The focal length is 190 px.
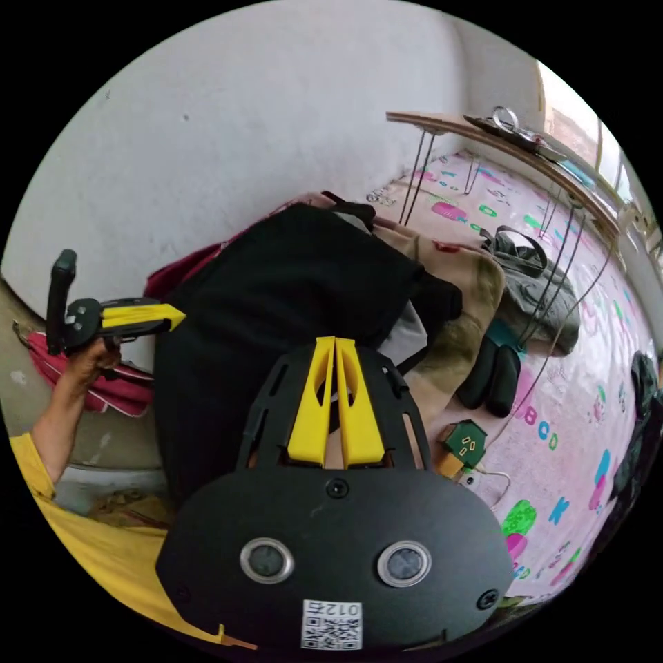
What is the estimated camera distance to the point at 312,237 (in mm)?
165

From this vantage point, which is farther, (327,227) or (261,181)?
(261,181)

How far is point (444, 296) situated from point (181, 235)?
0.368 metres

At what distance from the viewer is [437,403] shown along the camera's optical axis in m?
0.134

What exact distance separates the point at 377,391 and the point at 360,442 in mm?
25

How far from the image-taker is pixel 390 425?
66mm

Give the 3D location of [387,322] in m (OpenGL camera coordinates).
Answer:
(0.036, 0.010, -0.126)

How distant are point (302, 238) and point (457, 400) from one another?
27.3cm

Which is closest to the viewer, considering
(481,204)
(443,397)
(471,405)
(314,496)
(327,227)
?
(314,496)

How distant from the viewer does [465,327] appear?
0.152m

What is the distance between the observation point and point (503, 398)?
0.192 meters

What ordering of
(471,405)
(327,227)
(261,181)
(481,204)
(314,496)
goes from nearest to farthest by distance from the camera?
(314,496), (327,227), (471,405), (261,181), (481,204)

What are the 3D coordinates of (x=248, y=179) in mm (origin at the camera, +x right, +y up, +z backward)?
(-145, 268, -246)

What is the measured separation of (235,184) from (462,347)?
39.1 cm

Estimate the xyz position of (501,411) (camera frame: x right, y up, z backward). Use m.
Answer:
(0.235, -0.104, -0.197)

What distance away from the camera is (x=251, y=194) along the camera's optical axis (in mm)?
268

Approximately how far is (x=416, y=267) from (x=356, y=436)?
11.6cm

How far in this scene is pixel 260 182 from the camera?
0.862 feet

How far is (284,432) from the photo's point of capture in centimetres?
6.2

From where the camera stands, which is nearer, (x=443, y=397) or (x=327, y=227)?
(x=443, y=397)

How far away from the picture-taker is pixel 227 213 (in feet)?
0.859

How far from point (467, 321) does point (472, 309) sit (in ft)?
0.052
